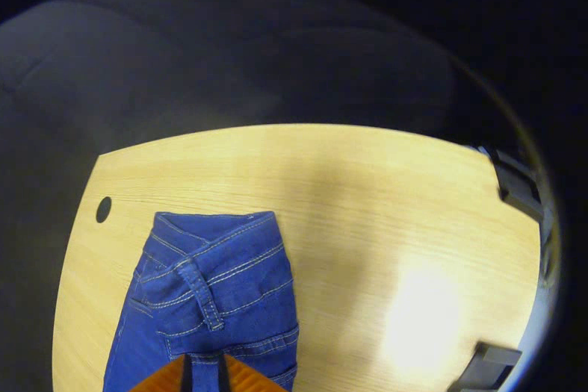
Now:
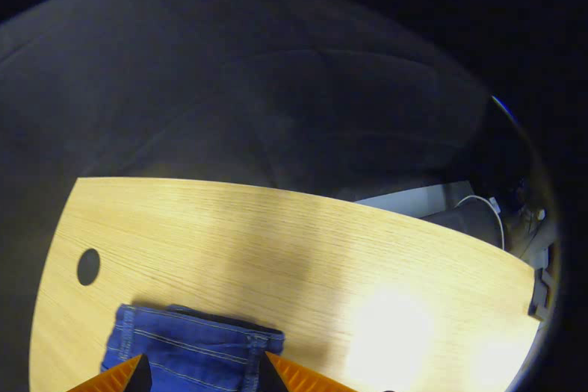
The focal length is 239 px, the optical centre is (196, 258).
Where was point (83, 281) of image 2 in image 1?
[100, 220]
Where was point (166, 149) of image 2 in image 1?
[169, 127]
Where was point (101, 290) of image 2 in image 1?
[121, 224]
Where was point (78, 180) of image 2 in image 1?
[100, 156]
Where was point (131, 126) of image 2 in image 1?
[137, 111]
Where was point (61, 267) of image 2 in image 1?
[85, 217]
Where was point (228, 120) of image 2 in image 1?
[218, 99]
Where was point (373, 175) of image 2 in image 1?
hidden
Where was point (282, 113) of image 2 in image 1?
[264, 87]
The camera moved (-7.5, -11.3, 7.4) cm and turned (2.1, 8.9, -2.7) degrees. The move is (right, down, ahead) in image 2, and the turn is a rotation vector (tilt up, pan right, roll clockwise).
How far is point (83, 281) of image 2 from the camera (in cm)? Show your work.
Match in image 1: (100, 220)
Lens distortion: too large to triangulate
Depth ≈ 34.5 cm
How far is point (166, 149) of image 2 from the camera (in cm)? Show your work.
Match in image 1: (169, 127)
Lens distortion: too large to triangulate
Depth ≈ 50.1 cm
